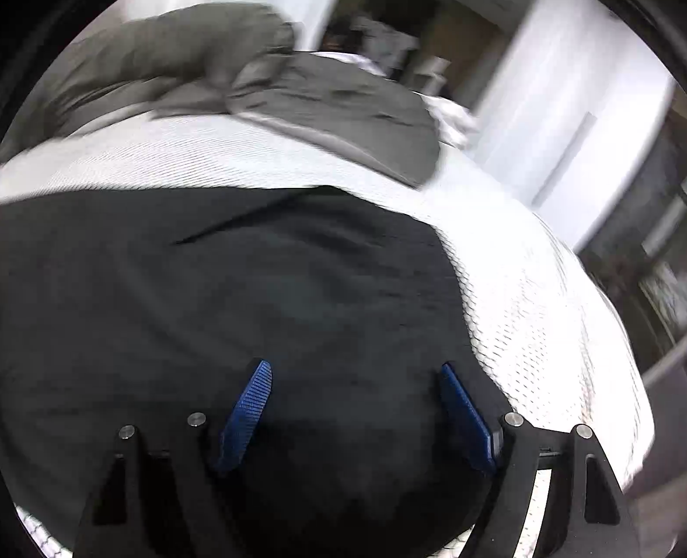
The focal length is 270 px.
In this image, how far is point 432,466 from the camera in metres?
0.086

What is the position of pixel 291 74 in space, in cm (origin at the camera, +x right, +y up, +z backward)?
(-12.5, 48.1, -48.2)

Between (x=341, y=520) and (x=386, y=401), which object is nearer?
(x=341, y=520)

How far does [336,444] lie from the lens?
3.64 inches

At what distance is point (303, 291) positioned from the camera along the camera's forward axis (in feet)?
0.510

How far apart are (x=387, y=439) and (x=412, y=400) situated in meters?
0.023

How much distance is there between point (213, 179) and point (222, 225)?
0.392 feet

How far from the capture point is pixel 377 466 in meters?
0.087

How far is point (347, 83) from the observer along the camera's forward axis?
22.05 inches

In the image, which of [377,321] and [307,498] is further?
[377,321]

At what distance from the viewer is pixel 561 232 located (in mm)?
1329

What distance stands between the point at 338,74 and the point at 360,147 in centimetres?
37.9

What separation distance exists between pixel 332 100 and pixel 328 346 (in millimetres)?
577

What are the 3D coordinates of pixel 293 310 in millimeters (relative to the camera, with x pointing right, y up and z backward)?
(-28, -17, -145)

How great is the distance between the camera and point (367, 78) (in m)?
0.602

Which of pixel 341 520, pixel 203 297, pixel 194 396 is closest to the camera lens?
pixel 341 520

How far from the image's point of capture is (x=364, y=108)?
0.529m

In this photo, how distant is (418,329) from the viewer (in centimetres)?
15.1

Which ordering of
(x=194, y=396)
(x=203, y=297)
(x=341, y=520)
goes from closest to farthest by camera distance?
1. (x=341, y=520)
2. (x=194, y=396)
3. (x=203, y=297)

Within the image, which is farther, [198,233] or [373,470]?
[198,233]

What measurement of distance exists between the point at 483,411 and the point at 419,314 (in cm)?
9.5

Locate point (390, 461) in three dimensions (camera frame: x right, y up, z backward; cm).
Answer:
(1.9, -7.4, -8.9)

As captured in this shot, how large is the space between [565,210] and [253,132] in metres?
1.870
